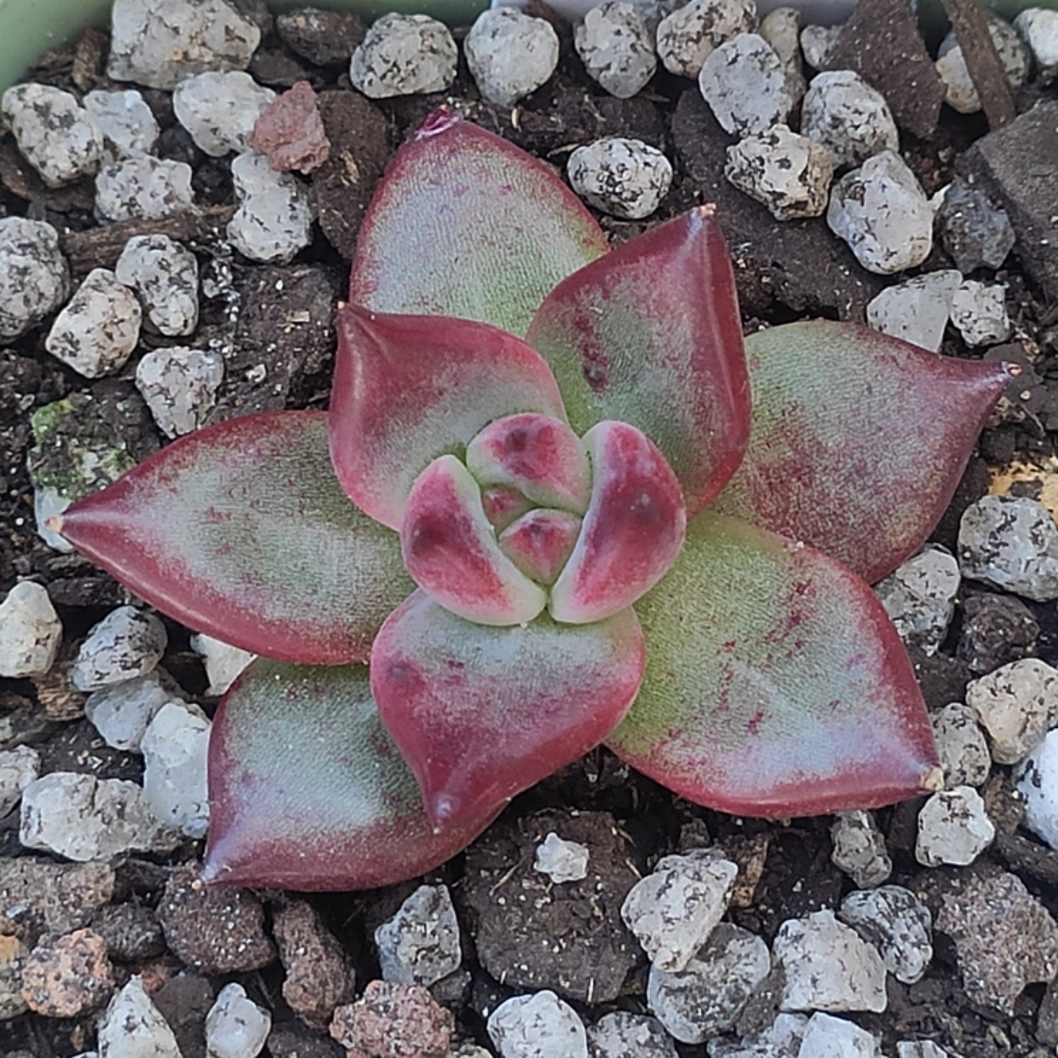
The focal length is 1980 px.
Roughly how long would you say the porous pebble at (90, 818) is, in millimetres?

It comes to about 10 millimetres.

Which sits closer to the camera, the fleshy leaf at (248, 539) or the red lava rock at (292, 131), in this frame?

It's the fleshy leaf.

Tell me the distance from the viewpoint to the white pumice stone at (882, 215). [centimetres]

About 14.2 centimetres from the camera.

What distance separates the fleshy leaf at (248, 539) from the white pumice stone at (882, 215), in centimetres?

Best guess: 5.3 centimetres.

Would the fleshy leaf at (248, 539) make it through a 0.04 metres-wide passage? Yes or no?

Yes

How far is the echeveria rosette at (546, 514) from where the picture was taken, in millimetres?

Approximately 115 millimetres.

